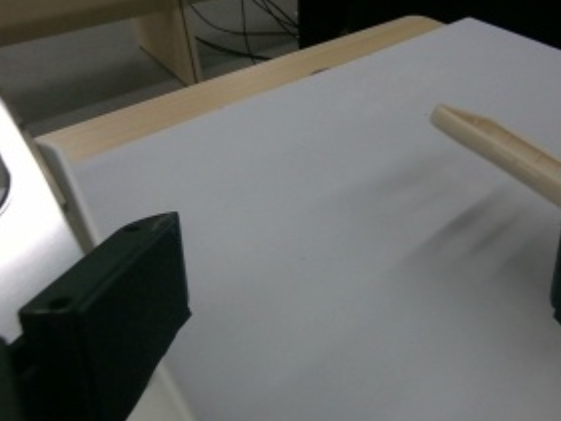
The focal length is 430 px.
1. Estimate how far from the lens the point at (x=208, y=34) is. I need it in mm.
2135 millimeters
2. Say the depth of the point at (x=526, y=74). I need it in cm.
45.1 centimeters
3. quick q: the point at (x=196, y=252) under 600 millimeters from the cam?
yep
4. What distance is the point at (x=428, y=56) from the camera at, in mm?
492 millimeters
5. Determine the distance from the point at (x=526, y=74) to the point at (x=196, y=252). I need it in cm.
40.5 centimeters
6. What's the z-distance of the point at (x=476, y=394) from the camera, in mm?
217 millimeters
